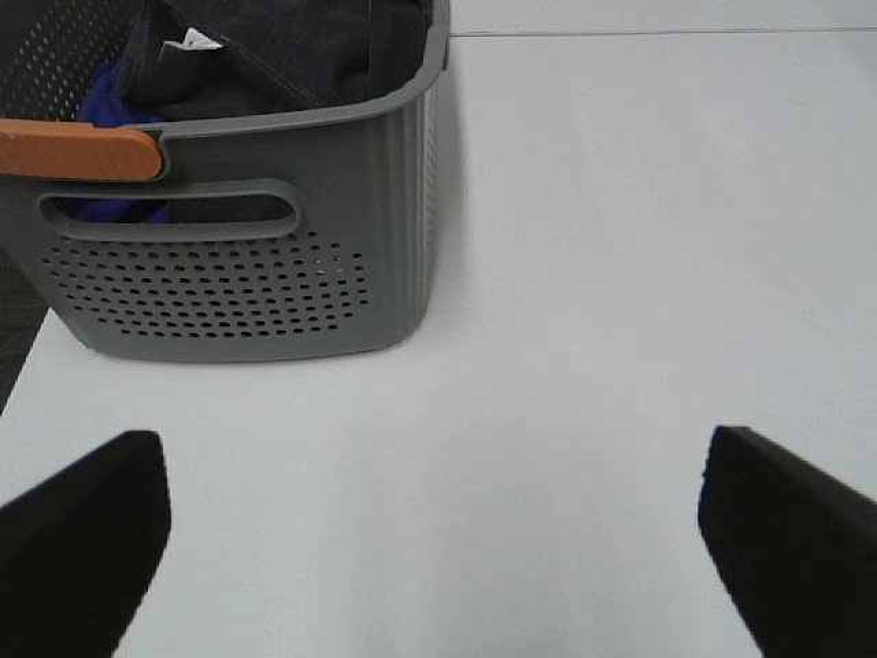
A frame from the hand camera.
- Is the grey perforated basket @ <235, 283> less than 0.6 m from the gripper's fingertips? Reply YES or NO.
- YES
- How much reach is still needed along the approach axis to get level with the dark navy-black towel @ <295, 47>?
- 37.7 cm
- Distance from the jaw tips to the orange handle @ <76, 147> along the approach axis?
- 18.9 cm
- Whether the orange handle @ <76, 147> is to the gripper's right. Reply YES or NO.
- NO
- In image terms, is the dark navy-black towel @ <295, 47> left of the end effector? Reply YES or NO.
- YES
